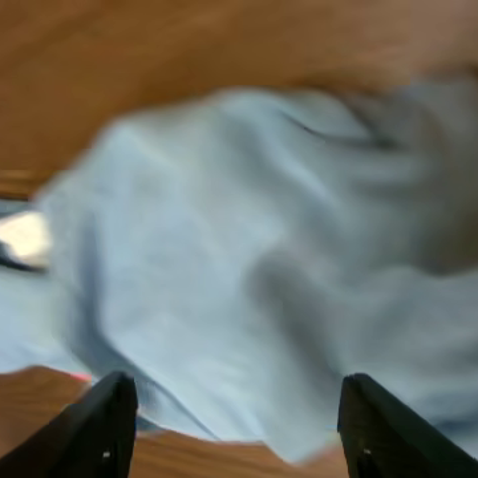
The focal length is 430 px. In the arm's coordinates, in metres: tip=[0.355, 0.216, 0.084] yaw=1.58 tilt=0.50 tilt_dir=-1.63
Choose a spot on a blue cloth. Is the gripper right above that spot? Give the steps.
Blue cloth: at (295, 266)
Going straight down, the gripper lands at: (335, 265)
Offset right in the picture ≈ -0.014 m
Offset up in the picture ≈ -0.003 m
Picture right, in the arm's axes = (cos(yaw), sin(yaw)) = (cos(1.58), sin(1.58)) = (-0.009, 1.000)
Picture up, in the arm's axes = (-sin(yaw), cos(yaw)) = (-1.000, -0.009)
Move = offset right * picture right + offset up * picture up = -0.014 * (-0.009, 1.000) + (-0.003) * (-1.000, -0.009) = (0.003, -0.014) m
Target = tip + move = (0.355, 0.216) + (0.003, -0.014) = (0.358, 0.202) m
Length of the move = sqrt(0.003^2 + (-0.014)^2) = 0.014 m
Lined up (within 0.02 m)? 0.014 < 0.02, so yes
